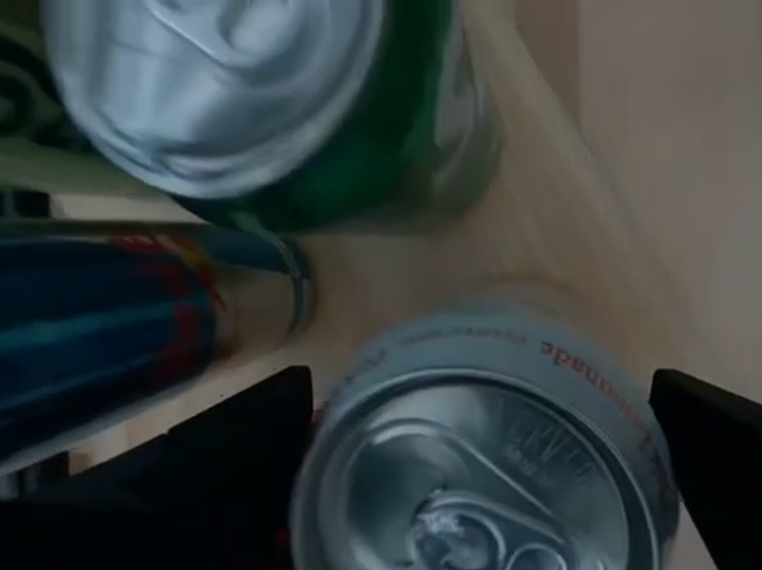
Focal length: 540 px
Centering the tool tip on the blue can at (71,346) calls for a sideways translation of 8 centimeters left.
